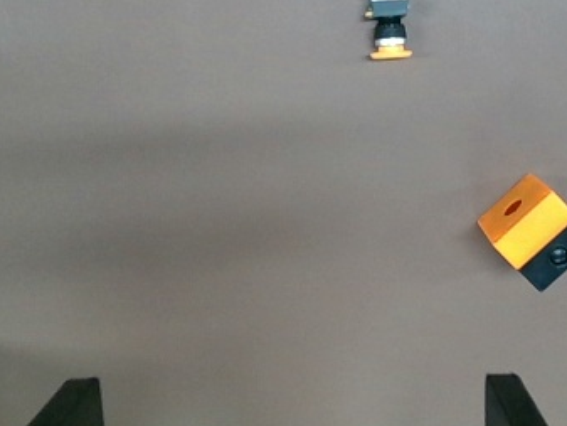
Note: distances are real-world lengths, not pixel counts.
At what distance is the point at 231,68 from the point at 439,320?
333mm

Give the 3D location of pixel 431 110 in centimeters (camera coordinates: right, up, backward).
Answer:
(14.3, 9.9, -61.5)

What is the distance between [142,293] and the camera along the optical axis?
69.6 cm

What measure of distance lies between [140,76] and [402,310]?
0.352 meters

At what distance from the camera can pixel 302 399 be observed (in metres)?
0.717

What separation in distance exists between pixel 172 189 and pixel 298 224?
0.428 ft

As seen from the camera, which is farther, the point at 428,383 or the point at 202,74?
the point at 428,383

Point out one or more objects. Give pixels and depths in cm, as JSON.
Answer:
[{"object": "block", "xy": [534, 229], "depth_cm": 56.3}]

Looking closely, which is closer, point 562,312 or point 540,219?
point 540,219

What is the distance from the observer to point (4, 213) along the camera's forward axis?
683 millimetres

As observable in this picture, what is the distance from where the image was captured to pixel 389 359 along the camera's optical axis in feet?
2.278

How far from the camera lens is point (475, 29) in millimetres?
589

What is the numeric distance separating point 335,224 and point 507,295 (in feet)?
0.630

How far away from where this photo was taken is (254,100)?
0.628 metres

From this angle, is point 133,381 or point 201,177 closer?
point 201,177

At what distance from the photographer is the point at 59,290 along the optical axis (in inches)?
27.66

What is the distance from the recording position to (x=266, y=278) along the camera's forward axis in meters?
0.680

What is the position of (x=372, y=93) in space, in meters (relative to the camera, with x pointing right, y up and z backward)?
(0.086, 0.115, -0.615)
